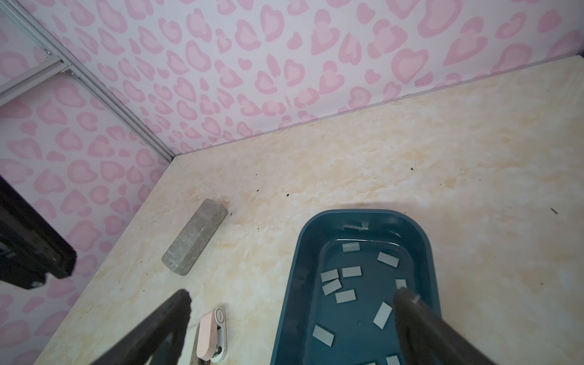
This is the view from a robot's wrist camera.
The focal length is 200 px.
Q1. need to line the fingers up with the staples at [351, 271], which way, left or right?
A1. right

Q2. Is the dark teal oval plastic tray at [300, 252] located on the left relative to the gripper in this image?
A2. no

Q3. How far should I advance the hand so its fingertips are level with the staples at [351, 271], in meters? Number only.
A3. 0.150

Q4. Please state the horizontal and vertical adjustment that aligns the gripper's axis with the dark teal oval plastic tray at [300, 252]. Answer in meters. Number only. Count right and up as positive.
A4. [0.017, -0.127]

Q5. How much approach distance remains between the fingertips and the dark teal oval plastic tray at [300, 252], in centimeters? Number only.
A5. 15.7

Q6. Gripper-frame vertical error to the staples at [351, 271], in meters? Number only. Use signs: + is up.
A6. -0.155

